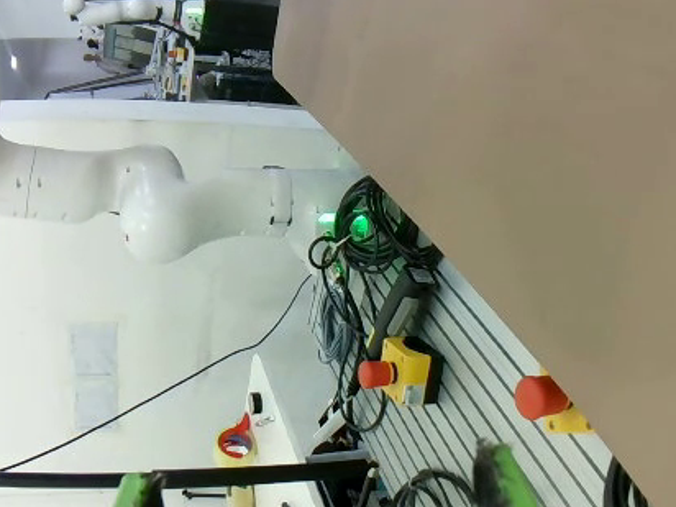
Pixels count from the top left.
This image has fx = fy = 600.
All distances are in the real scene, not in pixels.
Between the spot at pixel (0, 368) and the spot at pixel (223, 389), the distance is 23 inches.
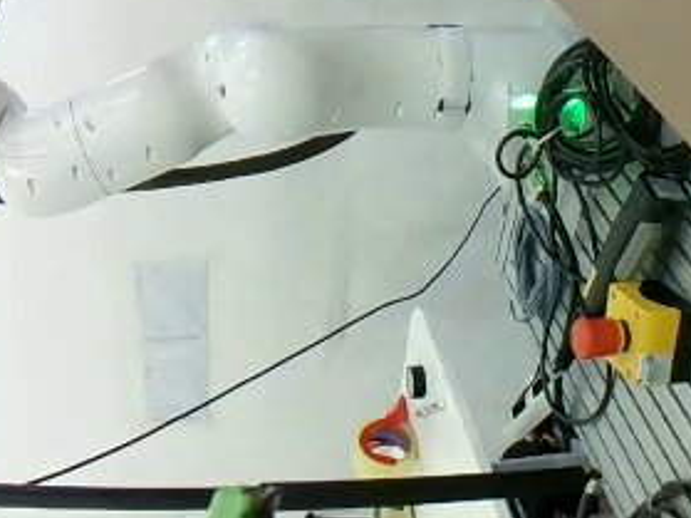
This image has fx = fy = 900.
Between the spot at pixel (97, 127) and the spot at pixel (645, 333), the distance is 20 inches.
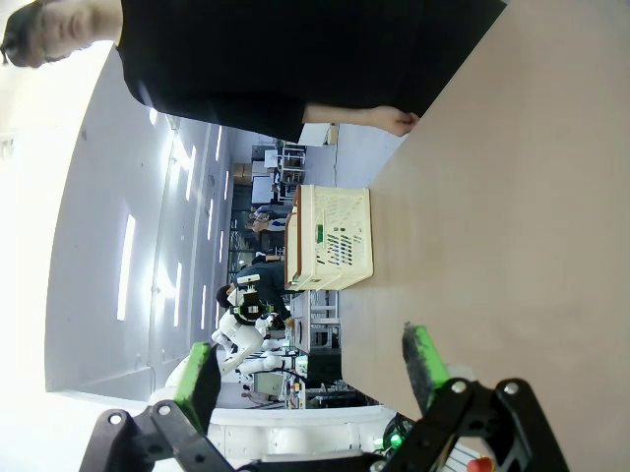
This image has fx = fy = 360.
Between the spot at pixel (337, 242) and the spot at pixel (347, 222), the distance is 2 inches.
